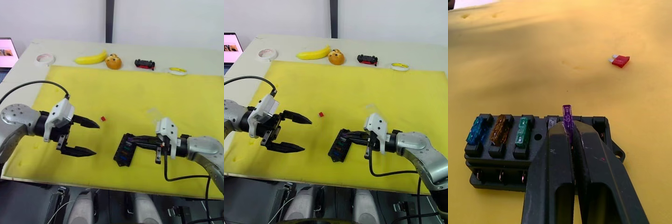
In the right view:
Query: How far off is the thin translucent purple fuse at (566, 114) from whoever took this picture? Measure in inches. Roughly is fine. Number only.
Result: 4
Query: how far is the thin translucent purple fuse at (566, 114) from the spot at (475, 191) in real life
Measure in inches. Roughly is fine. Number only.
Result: 3
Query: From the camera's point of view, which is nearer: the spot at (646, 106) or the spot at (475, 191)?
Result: spot at (475, 191)
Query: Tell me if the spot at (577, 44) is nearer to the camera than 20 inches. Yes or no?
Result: Yes
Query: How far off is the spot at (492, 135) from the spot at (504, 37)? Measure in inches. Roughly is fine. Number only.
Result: 7
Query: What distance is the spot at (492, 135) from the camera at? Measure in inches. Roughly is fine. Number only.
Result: 4
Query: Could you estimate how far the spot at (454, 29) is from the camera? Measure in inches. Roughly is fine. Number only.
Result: 11
